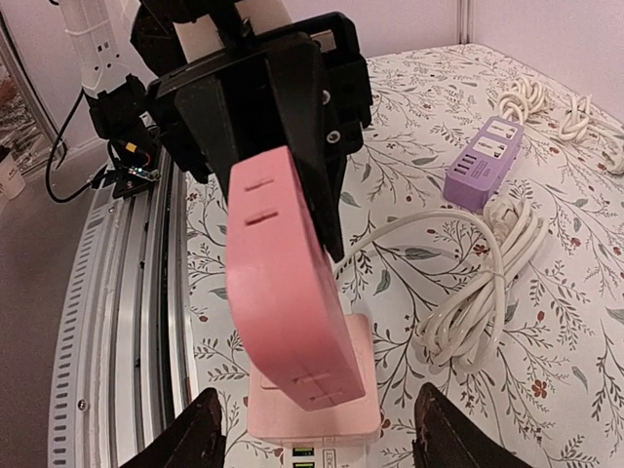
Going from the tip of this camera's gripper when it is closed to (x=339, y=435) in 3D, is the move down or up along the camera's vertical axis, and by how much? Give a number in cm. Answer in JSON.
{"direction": "down", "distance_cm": 3.2}

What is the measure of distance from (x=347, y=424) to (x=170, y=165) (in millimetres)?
449

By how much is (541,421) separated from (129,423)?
12.40 inches

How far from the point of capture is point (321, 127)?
0.107 metres

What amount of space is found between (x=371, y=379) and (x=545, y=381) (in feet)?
0.525

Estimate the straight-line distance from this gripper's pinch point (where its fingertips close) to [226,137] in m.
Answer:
0.089

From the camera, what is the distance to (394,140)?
41.3cm

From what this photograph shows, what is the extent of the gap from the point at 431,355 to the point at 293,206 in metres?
0.202

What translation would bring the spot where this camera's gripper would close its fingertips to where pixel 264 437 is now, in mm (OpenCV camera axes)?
(-22, 36, 31)

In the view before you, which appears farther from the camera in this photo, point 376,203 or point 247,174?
point 376,203

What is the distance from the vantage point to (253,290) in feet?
0.183

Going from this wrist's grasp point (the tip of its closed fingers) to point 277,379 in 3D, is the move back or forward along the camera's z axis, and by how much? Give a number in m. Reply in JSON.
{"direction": "back", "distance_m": 0.032}

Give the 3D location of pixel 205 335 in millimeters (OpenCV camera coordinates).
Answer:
(-92, 88, 264)

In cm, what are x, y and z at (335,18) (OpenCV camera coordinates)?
(1.0, -9.5, 12.7)

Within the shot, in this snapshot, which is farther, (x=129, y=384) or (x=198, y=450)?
(x=129, y=384)

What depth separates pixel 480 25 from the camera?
2.094 ft

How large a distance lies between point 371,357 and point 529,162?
34.8 cm

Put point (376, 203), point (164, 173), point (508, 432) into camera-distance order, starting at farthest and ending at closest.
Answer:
point (164, 173) > point (376, 203) > point (508, 432)

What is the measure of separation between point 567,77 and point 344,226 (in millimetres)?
569

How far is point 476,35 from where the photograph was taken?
668mm

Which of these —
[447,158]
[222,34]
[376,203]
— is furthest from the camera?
[447,158]

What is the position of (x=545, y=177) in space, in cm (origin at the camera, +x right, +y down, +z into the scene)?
(27.5, -6.4, 32.5)

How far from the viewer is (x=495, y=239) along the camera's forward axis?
0.248 metres

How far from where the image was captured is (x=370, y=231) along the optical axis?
0.314m

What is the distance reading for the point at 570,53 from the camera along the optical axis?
0.434m

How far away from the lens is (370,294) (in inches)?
10.54
